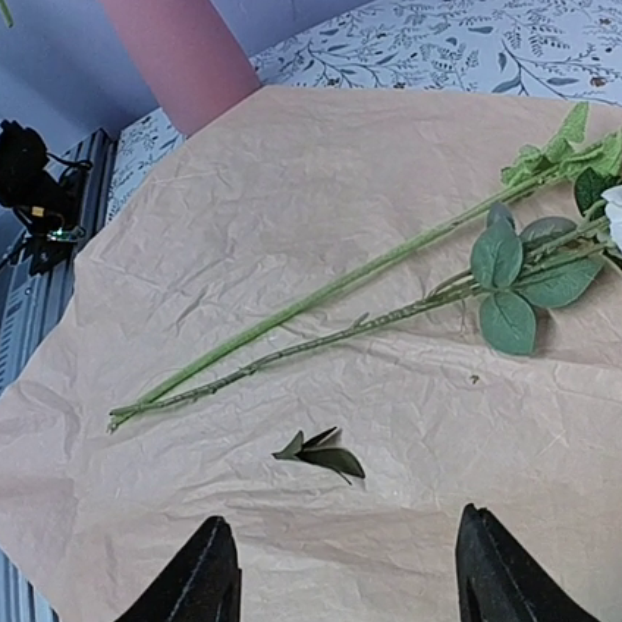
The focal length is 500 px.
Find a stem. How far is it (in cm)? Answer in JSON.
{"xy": [432, 302], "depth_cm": 29.8}
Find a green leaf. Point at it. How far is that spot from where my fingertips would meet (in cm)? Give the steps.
Where the fingertips would meet: at (348, 538), depth ≈ 9.3 cm
Green leaf: at (506, 317), depth ≈ 27.6 cm
Ahead = object depth − fingertip depth = 27.6 − 9.3 = 18.3 cm
Right of the fingertips ≈ 9.4 cm
Down from the fingertips ≈ -3.2 cm
Straight-line distance = √(ahead² + right² + down²) = √(18.3² + 9.4² + (-3.2)²) = 20.8 cm
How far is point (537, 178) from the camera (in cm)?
32.2
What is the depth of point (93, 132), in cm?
73.9
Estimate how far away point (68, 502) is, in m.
0.32
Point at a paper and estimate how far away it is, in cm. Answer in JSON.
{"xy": [613, 446], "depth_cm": 22.2}
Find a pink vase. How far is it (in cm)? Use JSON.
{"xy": [194, 65], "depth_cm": 49.8}
